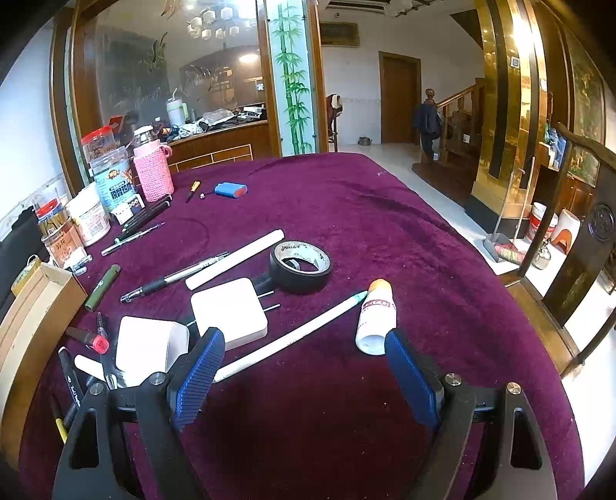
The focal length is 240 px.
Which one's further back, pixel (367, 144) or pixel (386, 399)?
When pixel (367, 144) and pixel (386, 399) are compared by camera distance, the farther is pixel (367, 144).
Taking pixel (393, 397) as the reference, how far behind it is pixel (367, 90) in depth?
Pixel (367, 90) sits deeper in the scene than pixel (393, 397), by 336.7 centimeters.
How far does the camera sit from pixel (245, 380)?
The range from the camera to pixel (245, 380) is 15.0 centimeters.
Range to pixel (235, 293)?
Relative to the camera, pixel (235, 293) sits at a depth of 17.3 centimeters.
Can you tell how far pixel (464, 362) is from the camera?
The distance between the lens and pixel (464, 362) is 13.7 centimeters.
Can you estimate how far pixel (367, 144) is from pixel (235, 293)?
Pixel (235, 293) and pixel (367, 144) are 469.5 centimeters apart.
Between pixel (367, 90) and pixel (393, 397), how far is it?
The distance of pixel (393, 397) from pixel (367, 90) is about 494.5 centimeters.
